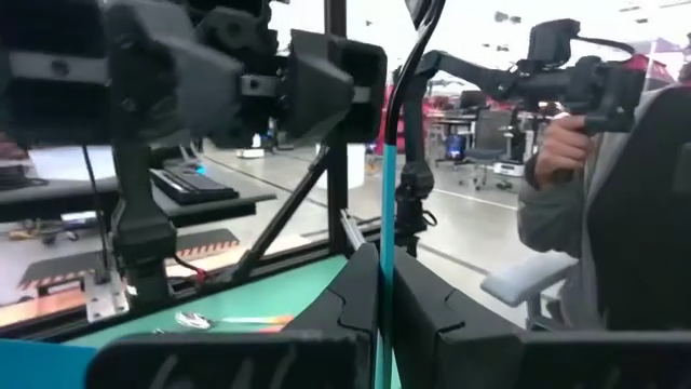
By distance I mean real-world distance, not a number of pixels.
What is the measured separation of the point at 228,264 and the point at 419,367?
63.5 centimetres

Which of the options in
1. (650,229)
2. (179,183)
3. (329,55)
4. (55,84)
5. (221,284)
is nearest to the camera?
(55,84)

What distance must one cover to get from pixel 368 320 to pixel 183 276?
0.634 m

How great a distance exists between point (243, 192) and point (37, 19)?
36.53 inches

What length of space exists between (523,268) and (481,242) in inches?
105.06

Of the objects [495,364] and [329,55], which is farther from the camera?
[329,55]

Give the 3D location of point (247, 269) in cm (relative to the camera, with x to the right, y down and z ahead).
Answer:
(-18.1, 12.9, 62.9)

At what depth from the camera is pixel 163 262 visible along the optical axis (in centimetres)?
55.1

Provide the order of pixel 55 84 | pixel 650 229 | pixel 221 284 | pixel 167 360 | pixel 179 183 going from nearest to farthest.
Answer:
pixel 167 360 < pixel 55 84 < pixel 650 229 < pixel 221 284 < pixel 179 183

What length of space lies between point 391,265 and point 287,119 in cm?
11.1

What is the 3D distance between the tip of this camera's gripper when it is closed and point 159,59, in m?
0.125

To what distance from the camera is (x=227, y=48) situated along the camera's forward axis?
0.603 ft

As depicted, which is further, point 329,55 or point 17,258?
point 17,258

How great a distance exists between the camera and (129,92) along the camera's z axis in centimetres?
14.9

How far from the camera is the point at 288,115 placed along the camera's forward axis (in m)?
0.174

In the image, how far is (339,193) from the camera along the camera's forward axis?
0.728 metres

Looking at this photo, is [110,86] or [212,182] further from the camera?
[212,182]

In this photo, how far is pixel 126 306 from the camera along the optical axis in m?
0.528

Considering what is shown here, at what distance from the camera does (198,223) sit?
0.921 metres

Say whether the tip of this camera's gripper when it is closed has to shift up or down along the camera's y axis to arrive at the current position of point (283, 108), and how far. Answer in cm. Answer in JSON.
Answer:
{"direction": "up", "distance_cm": 6.6}

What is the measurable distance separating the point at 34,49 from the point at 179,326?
46.0cm

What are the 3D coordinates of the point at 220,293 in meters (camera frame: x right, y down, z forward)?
(-0.219, 0.164, 0.597)

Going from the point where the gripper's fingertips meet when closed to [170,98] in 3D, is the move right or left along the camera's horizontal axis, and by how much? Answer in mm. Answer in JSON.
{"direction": "left", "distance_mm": 89}

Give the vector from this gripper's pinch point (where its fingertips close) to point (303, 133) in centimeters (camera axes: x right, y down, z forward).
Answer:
(-3.1, -5.0, 5.7)

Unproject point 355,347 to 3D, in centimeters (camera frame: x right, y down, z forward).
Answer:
(0.1, 1.5, 3.5)

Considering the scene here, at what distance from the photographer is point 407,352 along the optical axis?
77 mm

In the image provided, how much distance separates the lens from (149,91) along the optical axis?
0.151 m
